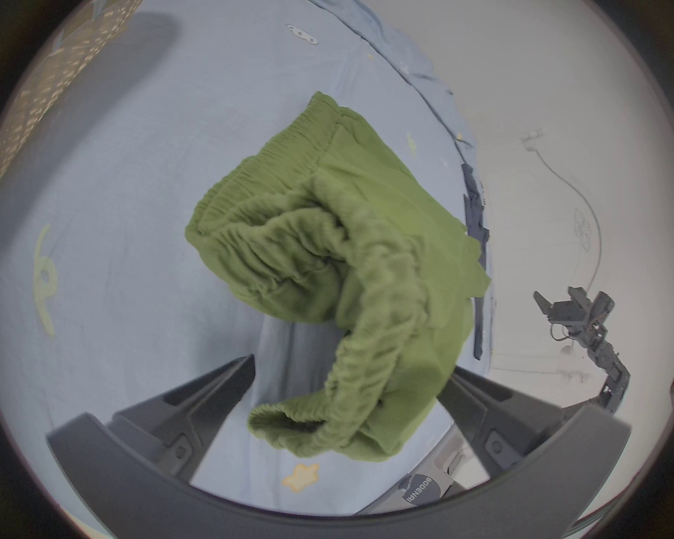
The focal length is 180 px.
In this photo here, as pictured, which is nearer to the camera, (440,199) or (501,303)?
(440,199)

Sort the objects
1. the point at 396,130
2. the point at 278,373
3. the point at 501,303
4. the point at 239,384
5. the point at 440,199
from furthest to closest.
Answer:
the point at 501,303 > the point at 440,199 > the point at 396,130 > the point at 278,373 > the point at 239,384

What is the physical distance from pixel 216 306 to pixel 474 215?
69.2 centimetres

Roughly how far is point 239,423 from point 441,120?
82.1cm

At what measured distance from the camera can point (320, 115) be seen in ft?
0.362

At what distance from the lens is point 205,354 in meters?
0.076

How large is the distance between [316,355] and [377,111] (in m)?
0.297

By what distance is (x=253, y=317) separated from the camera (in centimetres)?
9.4

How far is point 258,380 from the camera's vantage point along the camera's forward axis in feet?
0.299

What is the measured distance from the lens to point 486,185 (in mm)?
877

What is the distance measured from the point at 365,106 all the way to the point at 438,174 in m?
0.229

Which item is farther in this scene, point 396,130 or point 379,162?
point 396,130

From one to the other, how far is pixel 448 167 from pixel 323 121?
449 millimetres

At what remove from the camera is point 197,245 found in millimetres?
77

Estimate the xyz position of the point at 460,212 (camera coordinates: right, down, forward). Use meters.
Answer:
(0.329, -0.152, 0.415)

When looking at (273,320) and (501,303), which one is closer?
(273,320)

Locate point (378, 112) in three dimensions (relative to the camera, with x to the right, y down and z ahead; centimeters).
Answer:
(5.8, -21.9, 20.1)

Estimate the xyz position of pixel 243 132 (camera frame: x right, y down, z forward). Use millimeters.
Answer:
(-60, -88, 92)

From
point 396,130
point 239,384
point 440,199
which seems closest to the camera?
point 239,384

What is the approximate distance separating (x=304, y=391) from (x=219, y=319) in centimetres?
7.5

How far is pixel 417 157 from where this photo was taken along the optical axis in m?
0.262

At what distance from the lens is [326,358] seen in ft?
0.406

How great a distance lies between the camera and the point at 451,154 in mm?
465
